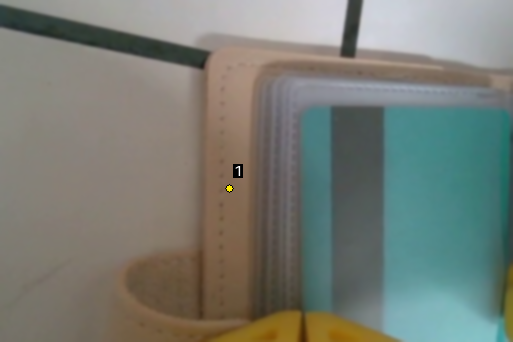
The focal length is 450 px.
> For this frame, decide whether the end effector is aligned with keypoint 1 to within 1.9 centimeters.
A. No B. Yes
A
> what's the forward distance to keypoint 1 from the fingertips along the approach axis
1.4 centimeters
